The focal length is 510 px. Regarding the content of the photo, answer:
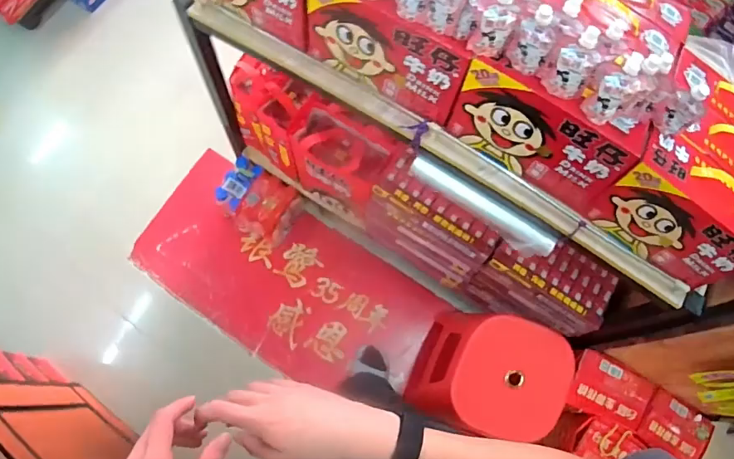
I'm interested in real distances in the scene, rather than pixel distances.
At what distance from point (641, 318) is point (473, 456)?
2.635 ft

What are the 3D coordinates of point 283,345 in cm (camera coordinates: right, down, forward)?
(-26.1, 36.8, 156.9)

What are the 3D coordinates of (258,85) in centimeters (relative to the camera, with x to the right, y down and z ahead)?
(-27.7, -36.5, 124.4)

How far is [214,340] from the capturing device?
1.55 meters

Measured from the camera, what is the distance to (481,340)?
1.16 metres

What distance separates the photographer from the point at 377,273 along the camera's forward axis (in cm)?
169.0

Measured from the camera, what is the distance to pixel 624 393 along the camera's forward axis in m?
1.20

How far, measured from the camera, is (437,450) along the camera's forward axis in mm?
409

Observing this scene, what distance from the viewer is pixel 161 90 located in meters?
1.75

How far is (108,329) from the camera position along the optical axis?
6.620 ft

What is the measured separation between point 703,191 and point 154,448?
2.490 feet

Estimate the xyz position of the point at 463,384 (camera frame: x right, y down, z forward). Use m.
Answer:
(0.224, 0.360, 1.129)

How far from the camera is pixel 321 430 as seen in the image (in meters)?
0.41

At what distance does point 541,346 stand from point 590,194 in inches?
20.07

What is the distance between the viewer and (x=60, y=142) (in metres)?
1.94
